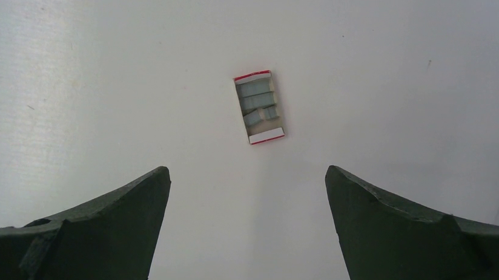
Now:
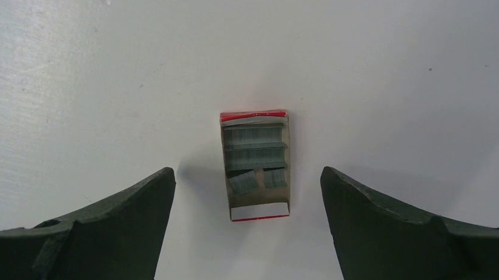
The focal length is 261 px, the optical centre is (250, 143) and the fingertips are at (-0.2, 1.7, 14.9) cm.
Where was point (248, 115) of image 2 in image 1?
[248, 75]
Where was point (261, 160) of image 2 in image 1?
[261, 101]
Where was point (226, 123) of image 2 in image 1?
[237, 82]
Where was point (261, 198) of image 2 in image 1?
[265, 126]
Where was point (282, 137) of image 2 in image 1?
[270, 86]
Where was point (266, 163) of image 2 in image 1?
[263, 103]
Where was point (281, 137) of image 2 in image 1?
[269, 86]
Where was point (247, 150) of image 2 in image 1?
[252, 97]
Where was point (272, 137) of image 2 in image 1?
[264, 86]
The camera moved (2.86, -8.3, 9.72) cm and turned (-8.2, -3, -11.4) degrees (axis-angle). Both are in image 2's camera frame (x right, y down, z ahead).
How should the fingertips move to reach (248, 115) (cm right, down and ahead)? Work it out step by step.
Match in image 1: (248, 75)
Lens distortion: small
With the camera's turn undone = (248, 75) rotated by (8.2, 3, 11.4) degrees = (280, 36)
Parallax in y = 36 − 115 = -79 px
Pixels from centre = 36 − 143 = -107 px
Depth = (focal length × move down − pixels from centre × move ahead) / parallax = (261 × (-8.3) − (-107) × 9.72) / (-79) = (-2166.3 − (-1040.04)) / (-79) = -1126.26 / (-79) = 14.3 cm
Right of the camera = (x − centre x) × depth / focal length = (248 − 250) × 14.3 / 261 = -0.1 cm
Down from the camera = (y − centre y) × depth / focal length = (115 − 143) × 14.3 / 261 = -1.5 cm
From the fingertips = (right, down, depth) − fingertips = (-0.1, -1.5, 14.3) − (-0.2, 1.7, 14.9) = (0.1, -3.2, -0.6) cm
Would the fingertips close on that exact spot? no
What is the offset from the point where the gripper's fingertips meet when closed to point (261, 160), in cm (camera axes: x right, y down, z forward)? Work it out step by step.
Match in image 1: (261, 101)
Lens distortion: small
With the camera's turn undone = (261, 101) rotated by (8.2, 3, 11.4) degrees = (287, 66)
Parallax in y = 66 − 160 = -94 px
Pixels from centre = 66 − 143 = -77 px
Depth = (focal length × move down − pixels from centre × move ahead) / parallax = (261 × (-8.3) − (-77) × 9.72) / (-94) = (-2166.3 − (-748.44)) / (-94) = -1417.86 / (-94) = 15.1 cm
Right of the camera = (x − centre x) × depth / focal length = (261 − 250) × 15.1 / 261 = 0.6 cm
Down from the camera = (y − centre y) × depth / focal length = (160 − 143) × 15.1 / 261 = 1.0 cm
From the fingertips = (right, down, depth) − fingertips = (0.6, 1.0, 15.1) − (-0.2, 1.7, 14.9) = (0.8, -0.7, 0.2) cm
Would the fingertips close on that exact spot? maybe
